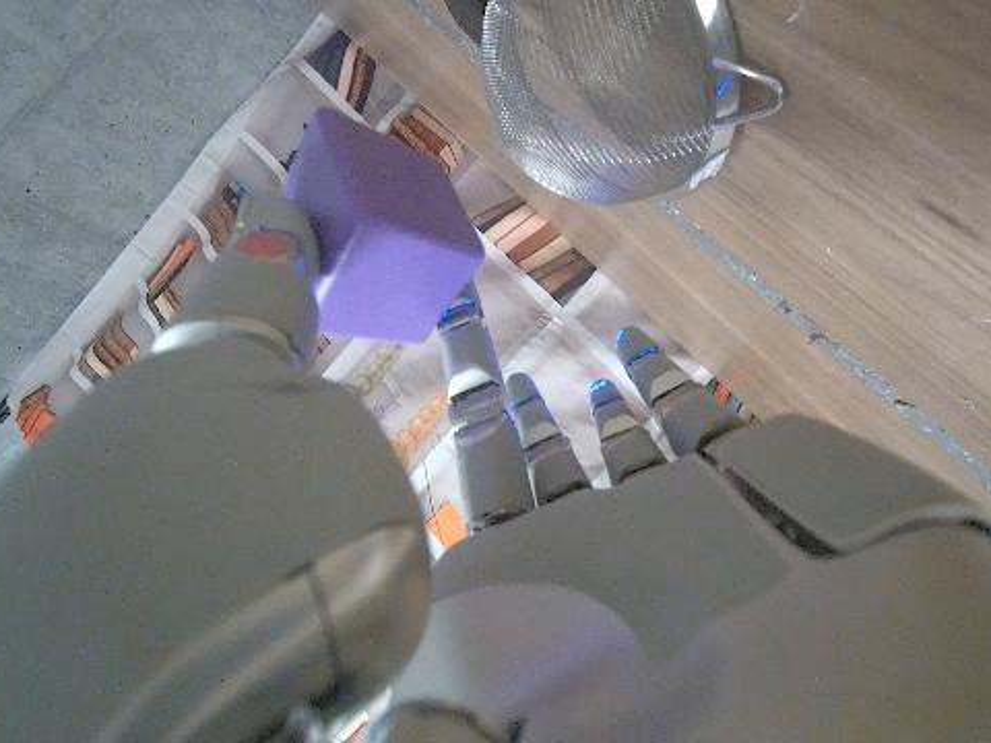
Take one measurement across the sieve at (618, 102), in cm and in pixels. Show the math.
Actual span ~ 12.2 cm
Opposite edges: (488, 102), (781, 102)
Span in pixels = 781 - 488 = 293 px
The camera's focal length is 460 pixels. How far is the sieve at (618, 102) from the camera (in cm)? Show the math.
Distance from the camera = focal length * actual span / span in pixels = 460 * 12.2 / 293 = 19.2 cm
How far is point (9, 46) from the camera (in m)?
0.567
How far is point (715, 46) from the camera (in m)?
0.173
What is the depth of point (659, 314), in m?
0.529
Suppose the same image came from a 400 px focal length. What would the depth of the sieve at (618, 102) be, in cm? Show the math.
Distance from the camera = focal length * actual span / span in pixels = 400 * 12.2 / 293 = 16.7 cm
